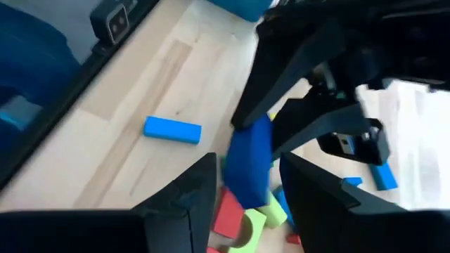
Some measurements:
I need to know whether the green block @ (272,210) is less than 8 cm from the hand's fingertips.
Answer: no
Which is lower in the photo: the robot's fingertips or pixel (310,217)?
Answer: pixel (310,217)
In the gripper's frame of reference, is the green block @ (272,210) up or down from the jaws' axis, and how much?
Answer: down: 14.7 cm
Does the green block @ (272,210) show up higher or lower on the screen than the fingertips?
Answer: lower
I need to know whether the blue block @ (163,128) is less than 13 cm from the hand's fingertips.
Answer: no
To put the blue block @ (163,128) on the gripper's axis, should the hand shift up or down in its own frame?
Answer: down
